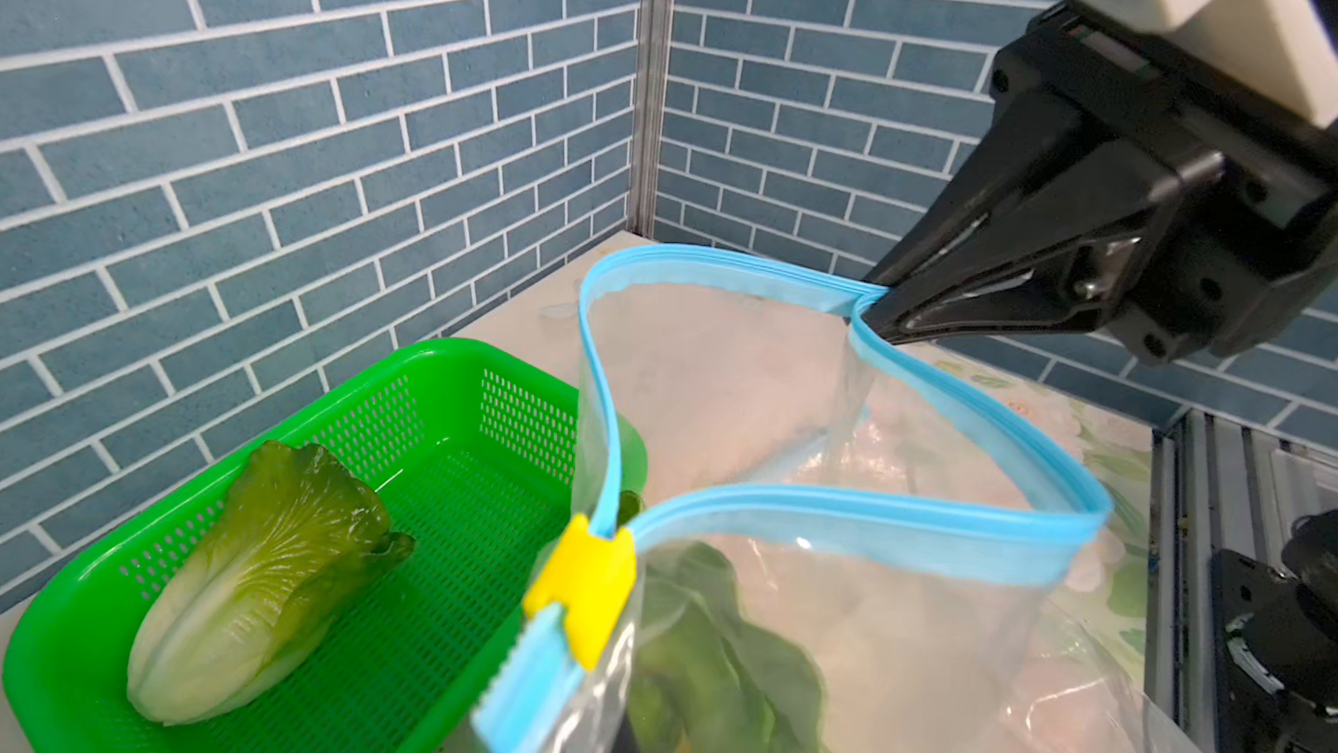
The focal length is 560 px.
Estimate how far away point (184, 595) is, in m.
0.351
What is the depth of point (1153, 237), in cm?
14.5
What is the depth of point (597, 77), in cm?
74.8
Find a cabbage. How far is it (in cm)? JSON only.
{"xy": [299, 543], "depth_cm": 36.4}
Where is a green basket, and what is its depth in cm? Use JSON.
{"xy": [453, 427], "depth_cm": 54.9}
